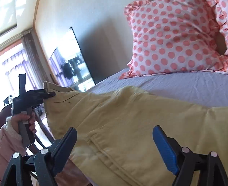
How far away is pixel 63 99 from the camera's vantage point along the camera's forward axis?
37.6 cm

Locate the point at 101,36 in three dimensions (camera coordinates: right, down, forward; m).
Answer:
(-0.110, -0.468, 0.847)

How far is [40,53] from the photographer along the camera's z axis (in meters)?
2.752

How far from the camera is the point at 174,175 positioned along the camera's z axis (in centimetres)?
9.9

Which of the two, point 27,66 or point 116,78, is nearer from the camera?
point 116,78

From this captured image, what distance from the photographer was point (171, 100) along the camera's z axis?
23.4 cm

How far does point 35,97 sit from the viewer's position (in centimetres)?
27.9

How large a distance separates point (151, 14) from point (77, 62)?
792 millimetres

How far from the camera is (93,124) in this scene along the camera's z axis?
0.282 meters

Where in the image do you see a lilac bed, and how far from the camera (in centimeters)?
[196, 87], 25.4 centimeters

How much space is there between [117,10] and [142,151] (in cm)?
79.0

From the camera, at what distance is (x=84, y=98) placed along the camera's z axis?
1.268 feet

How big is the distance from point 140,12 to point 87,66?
2.012 ft

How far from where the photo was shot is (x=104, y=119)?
0.289m

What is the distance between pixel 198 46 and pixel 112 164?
462mm

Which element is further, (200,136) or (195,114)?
(195,114)

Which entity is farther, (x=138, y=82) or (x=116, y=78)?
(x=116, y=78)

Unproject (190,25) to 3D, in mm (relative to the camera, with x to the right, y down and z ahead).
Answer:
(311, -279, 313)
